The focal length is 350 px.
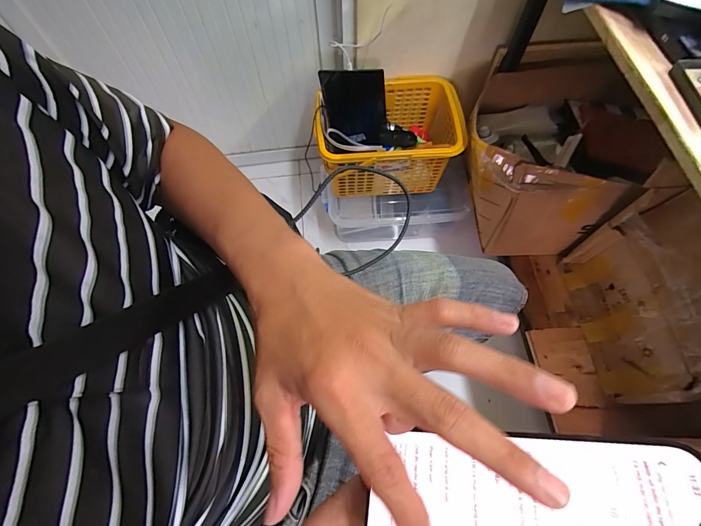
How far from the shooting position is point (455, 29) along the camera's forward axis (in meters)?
0.82

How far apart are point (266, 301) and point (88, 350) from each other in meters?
0.10

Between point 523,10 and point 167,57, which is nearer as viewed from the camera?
point 523,10

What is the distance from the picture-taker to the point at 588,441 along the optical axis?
0.17 m

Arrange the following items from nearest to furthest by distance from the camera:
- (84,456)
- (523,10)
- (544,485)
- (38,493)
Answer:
(544,485), (38,493), (84,456), (523,10)

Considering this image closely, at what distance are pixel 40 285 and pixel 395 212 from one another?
872mm

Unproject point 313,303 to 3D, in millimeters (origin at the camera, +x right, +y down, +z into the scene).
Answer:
(-21, 23, 199)

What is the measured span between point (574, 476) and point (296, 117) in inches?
43.31

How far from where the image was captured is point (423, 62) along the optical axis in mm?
843

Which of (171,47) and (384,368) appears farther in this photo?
(171,47)

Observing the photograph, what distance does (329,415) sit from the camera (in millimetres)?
165

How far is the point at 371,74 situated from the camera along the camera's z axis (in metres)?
0.82

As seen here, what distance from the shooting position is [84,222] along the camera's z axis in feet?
0.67

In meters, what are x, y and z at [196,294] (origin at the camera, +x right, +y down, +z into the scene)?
(-0.117, 0.024, 0.269)

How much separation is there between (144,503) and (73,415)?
67 millimetres

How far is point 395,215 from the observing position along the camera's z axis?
988 mm

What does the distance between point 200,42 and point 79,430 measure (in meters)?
0.91

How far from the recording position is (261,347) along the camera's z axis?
202 mm

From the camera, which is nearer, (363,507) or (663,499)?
(663,499)

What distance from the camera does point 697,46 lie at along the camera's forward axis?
39.3 centimetres

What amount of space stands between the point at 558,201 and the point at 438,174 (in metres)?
0.29

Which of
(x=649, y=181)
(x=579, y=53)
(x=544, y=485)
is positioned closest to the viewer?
(x=544, y=485)

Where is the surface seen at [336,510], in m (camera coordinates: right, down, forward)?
(-0.009, 0.160, 0.229)
